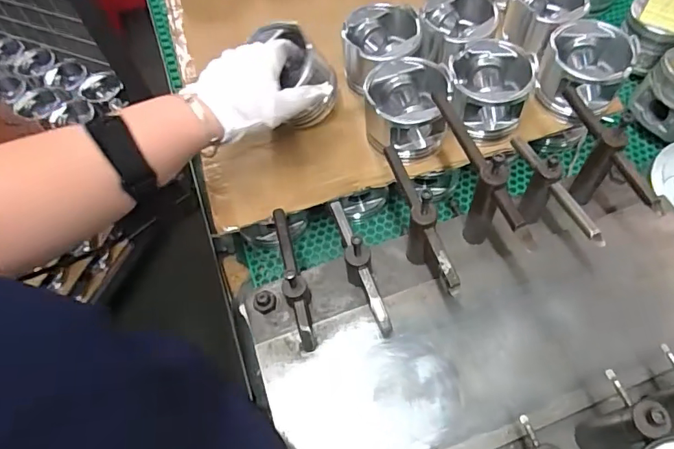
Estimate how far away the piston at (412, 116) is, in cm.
54.3
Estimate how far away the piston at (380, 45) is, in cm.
57.4
